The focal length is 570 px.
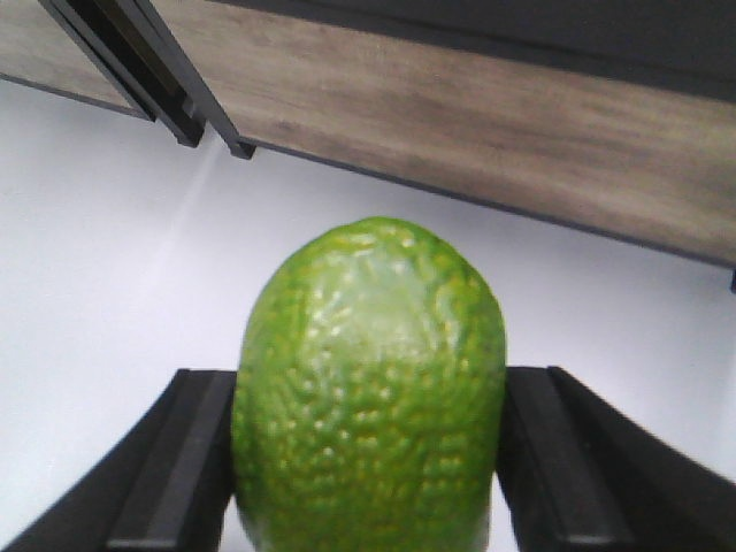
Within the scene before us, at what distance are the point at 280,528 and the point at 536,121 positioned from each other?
2.227ft

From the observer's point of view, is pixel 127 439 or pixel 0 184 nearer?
pixel 127 439

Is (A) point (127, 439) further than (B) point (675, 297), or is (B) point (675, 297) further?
(B) point (675, 297)

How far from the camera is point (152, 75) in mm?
1053

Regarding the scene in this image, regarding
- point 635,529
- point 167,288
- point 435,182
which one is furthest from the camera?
point 167,288

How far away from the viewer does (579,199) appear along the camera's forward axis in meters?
0.865

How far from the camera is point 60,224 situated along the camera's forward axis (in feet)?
4.041

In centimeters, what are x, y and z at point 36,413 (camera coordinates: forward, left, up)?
(110.3, 63.8, -30.1)

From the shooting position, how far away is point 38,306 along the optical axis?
1175 millimetres

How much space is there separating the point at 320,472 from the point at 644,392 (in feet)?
3.286

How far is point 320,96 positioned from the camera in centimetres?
84.7

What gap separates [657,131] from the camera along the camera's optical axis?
644 mm

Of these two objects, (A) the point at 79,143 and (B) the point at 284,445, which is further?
(A) the point at 79,143

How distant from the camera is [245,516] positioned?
11.3cm

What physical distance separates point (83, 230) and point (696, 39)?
116.3 centimetres

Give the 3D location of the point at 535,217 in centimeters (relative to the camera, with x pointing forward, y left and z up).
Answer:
(97.6, -28.7, 6.7)

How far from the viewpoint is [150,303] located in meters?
1.147

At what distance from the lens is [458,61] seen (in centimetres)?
65.1

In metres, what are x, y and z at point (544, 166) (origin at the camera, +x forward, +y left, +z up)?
(0.807, -0.250, 0.129)

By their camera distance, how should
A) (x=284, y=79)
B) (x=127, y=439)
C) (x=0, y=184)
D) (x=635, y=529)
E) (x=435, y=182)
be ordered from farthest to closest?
1. (x=0, y=184)
2. (x=435, y=182)
3. (x=284, y=79)
4. (x=127, y=439)
5. (x=635, y=529)

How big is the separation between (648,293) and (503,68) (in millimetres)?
581

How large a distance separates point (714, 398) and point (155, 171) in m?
1.154

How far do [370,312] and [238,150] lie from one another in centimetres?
113.6
